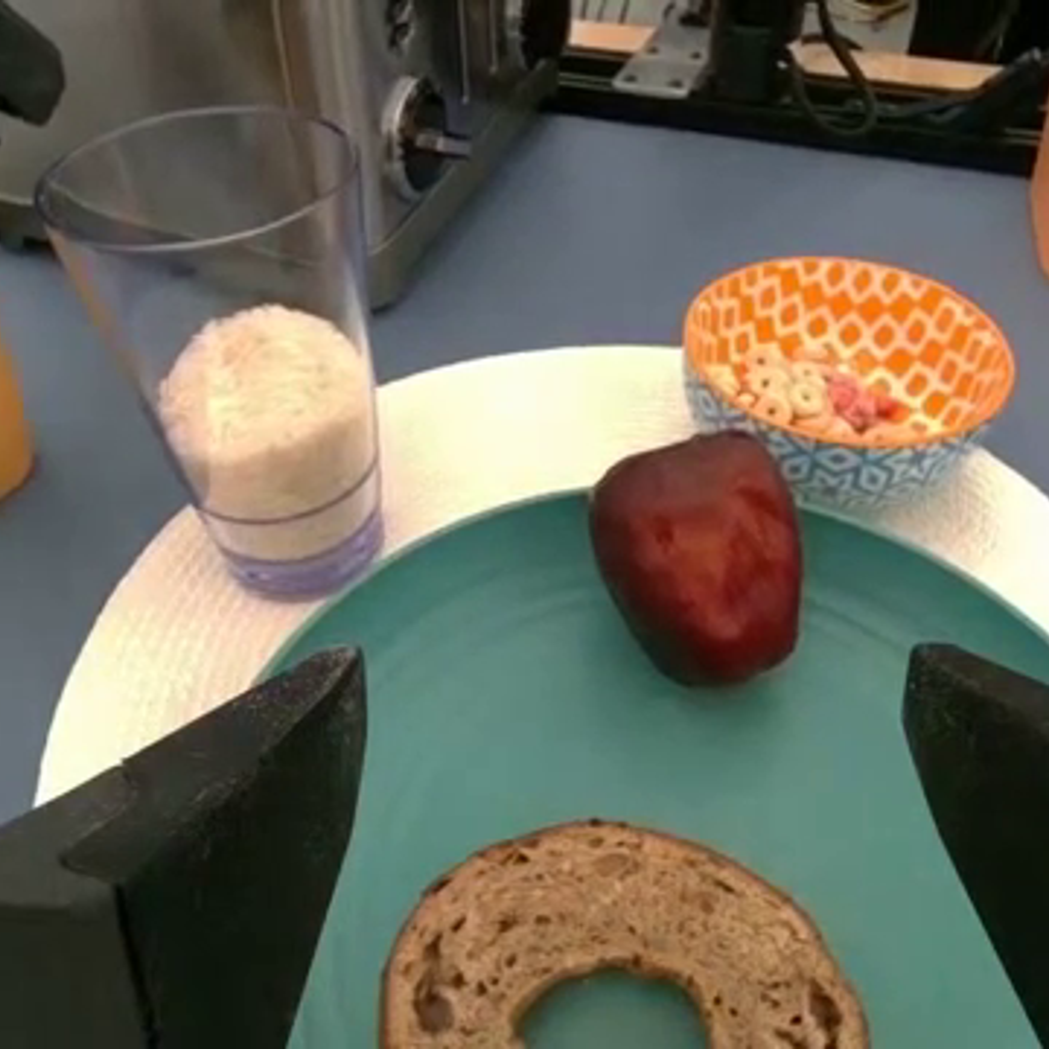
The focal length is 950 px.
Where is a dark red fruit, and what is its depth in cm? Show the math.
Pixel: (703, 555)
Edge pixels: (667, 448), (744, 680)
Size in the image = √((744 - 667)² + (680 - 448)²) = 244 px
Physical size ≈ 7.1 cm
Depth = focal length × physical size / size in the image = 950 × 7.1 / 244 = 27.6 cm
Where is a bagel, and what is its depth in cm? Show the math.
Pixel: (622, 957)
Edge pixels: (400, 933), (817, 933)
Size in the image = 817 - 400 = 417 px
Physical size ≈ 10.0 cm
Depth = focal length × physical size / size in the image = 950 × 10.0 / 417 = 22.8 cm
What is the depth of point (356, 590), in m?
0.29
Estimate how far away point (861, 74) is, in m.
0.61
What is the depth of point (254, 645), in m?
0.33
